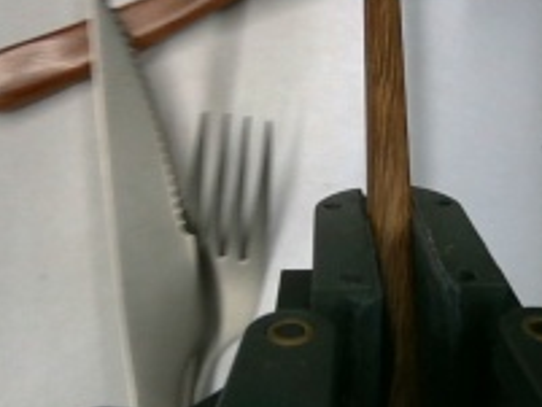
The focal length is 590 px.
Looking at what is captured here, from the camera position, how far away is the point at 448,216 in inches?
3.66

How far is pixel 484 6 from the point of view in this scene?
17.6cm

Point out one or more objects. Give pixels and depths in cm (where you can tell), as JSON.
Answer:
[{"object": "brown wooden chopstick", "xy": [384, 76]}, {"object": "fork", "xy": [227, 184], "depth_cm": 16.9}, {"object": "serrated knife", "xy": [128, 208], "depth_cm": 15.4}]

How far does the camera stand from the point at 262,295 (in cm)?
16.4

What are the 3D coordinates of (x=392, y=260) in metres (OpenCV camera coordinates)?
(0.020, 0.009, 0.092)

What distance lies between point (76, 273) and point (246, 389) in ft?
0.38

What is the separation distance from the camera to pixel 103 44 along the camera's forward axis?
6.20 inches

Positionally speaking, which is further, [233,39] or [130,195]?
[233,39]

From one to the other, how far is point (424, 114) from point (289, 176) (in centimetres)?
4.5

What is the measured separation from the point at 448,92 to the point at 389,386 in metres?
0.11

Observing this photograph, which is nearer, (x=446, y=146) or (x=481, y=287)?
(x=481, y=287)

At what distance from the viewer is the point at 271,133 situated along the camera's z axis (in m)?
0.17

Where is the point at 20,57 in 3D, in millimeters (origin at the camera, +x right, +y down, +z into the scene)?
(-69, -41, 170)

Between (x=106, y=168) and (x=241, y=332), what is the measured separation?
5.6 cm

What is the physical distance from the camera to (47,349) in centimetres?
16.4

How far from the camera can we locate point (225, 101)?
0.569ft

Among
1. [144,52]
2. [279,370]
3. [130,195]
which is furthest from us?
[144,52]

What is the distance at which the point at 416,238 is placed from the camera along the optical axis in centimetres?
9.1
